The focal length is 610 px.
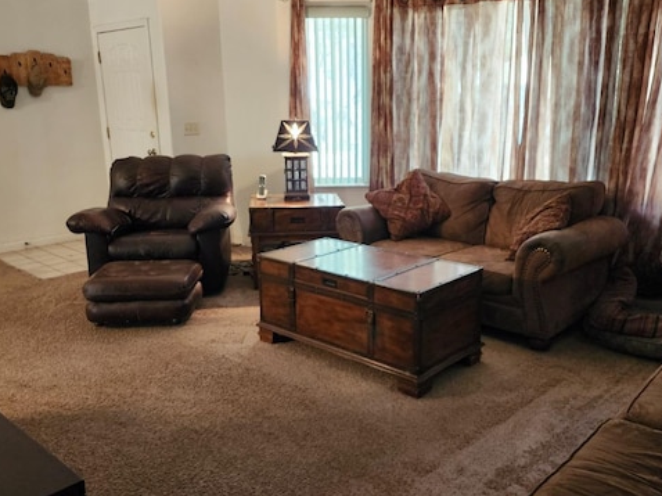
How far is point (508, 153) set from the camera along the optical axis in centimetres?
454

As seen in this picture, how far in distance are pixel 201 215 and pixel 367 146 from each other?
1.82 metres

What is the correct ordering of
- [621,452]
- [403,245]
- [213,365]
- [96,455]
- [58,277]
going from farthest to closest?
[58,277] → [403,245] → [213,365] → [96,455] → [621,452]

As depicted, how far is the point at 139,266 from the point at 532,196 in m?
2.63

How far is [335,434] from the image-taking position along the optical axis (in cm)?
262

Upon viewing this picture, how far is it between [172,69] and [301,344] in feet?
10.0

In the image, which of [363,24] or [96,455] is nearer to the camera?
[96,455]

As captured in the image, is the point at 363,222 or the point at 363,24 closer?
the point at 363,222

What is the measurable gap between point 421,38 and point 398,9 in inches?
12.5

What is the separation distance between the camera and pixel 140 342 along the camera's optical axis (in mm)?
3654

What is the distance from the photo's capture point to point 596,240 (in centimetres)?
349

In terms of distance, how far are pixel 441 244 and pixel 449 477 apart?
2.08 meters

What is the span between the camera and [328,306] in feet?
10.7

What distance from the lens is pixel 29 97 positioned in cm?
585

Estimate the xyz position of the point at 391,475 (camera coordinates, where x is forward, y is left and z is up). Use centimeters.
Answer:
(233, -23, -88)

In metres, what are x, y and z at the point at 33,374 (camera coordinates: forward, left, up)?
(3.27, 1.57, -0.67)

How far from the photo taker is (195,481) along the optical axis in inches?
91.4

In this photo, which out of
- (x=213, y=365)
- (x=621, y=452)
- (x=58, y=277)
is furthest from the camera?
(x=58, y=277)

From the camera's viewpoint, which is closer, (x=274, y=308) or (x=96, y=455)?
(x=96, y=455)

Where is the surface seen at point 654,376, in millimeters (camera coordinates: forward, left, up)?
(2130, -1153, -457)

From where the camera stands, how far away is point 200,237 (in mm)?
4282

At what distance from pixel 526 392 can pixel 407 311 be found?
0.73m

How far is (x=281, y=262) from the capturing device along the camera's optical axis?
3.42m
